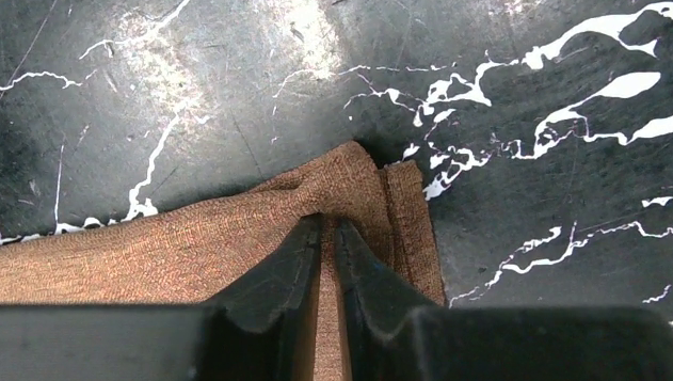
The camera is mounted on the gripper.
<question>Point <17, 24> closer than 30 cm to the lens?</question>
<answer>Yes</answer>
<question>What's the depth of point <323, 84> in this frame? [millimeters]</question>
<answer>Roughly 139 mm</answer>
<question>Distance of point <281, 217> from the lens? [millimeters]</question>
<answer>Roughly 139 mm</answer>
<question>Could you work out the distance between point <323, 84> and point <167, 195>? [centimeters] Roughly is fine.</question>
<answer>Roughly 7 cm</answer>
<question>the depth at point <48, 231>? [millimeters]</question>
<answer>Roughly 172 mm</answer>
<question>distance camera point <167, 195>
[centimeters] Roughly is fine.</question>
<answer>Roughly 16 cm</answer>
